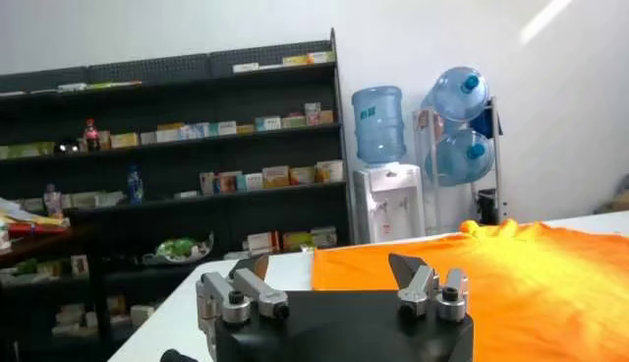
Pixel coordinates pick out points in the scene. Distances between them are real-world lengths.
The straight-line distance between pixel (134, 154) and pixel (585, 245) is 2.07 metres.
The range from the camera to pixel (141, 238) is 1.97 metres.
Pixel (571, 171) lies at roughly 2.10 metres from the camera.
From the lens, pixel (126, 155) is about 1.90 metres away.
The scene depth at pixel (588, 223) is 0.64 metres.
Pixel (134, 154) has a depth from the camera of 1.90 metres.
